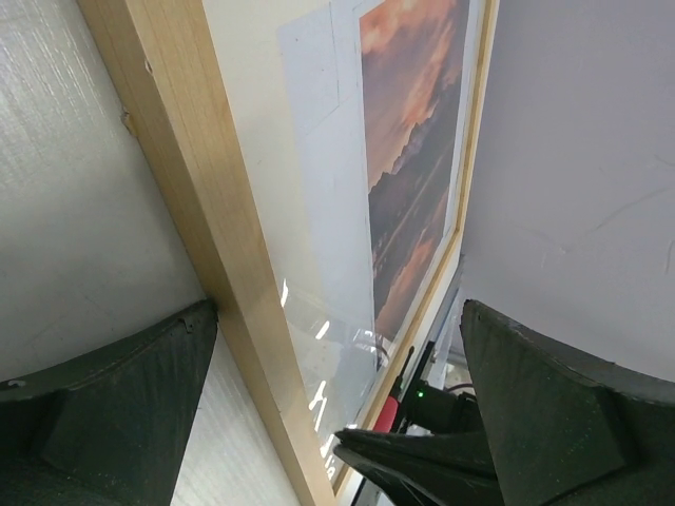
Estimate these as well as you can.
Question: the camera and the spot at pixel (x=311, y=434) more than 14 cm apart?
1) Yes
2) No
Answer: 1) Yes

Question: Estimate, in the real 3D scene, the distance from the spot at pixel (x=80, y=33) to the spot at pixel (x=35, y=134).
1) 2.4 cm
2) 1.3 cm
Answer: 1) 2.4 cm

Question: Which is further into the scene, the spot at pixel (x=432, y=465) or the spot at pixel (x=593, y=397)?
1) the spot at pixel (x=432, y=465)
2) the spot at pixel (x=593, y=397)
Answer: 1) the spot at pixel (x=432, y=465)

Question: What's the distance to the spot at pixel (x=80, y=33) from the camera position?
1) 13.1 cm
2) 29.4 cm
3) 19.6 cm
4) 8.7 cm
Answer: 4) 8.7 cm

